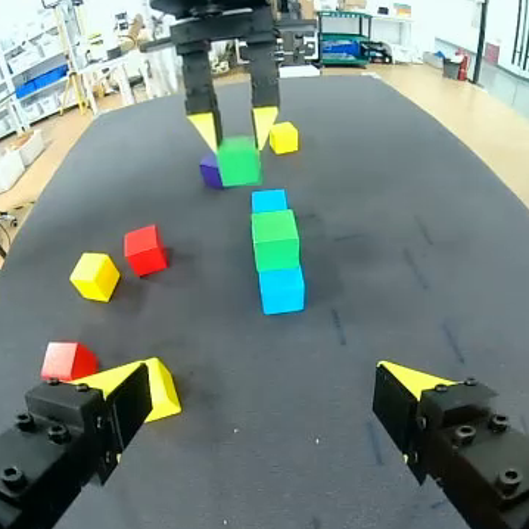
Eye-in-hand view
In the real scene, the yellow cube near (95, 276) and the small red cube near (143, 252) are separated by 4.7cm, point to point.
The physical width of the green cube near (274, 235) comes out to 2.9cm.
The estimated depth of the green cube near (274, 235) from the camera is 20.4cm.
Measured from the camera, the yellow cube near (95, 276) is 22.9cm away.
